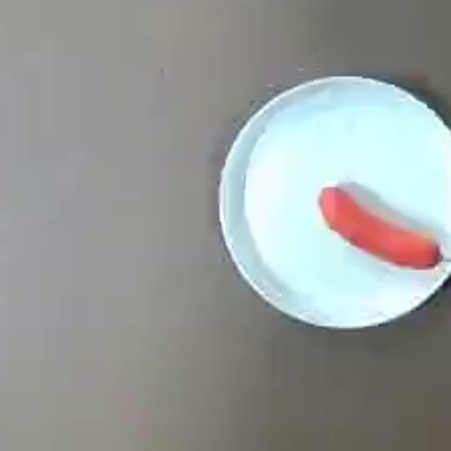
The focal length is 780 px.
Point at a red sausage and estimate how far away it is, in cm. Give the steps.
Location: (407, 248)
Opposite edges: (318, 200), (434, 265)
Apparent span = √((434 − 318)² + (265 − 200)²) = 133 px
True span ≈ 9.5 cm
Distance from the camera = focal length × true span / apparent span = 780 × 9.5 / 133 = 55.7 cm
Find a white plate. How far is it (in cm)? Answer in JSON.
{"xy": [359, 131], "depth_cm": 57.5}
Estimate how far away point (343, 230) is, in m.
0.562
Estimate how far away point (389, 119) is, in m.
0.572
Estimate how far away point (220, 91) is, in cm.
57.9
